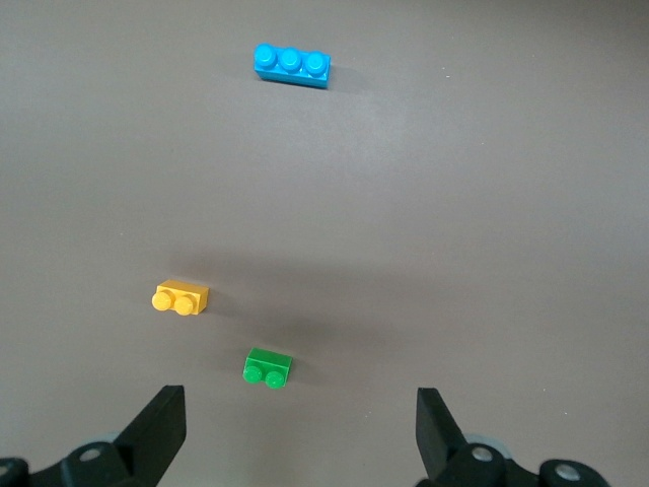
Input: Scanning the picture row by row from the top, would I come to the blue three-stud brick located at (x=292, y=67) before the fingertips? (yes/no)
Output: yes
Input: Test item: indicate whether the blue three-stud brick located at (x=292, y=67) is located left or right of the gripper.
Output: left
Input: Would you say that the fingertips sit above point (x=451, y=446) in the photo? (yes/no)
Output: yes
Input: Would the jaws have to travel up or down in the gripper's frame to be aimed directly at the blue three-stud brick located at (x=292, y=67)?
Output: up
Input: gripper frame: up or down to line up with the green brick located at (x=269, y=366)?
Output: down
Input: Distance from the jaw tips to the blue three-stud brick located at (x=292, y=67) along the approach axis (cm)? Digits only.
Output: 35.0
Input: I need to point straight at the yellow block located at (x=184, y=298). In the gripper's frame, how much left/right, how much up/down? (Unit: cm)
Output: left 18.7, down 4.0
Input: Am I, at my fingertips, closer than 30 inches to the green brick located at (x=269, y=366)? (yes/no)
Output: yes
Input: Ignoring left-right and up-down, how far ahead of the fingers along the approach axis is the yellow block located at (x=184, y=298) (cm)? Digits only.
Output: 37.1
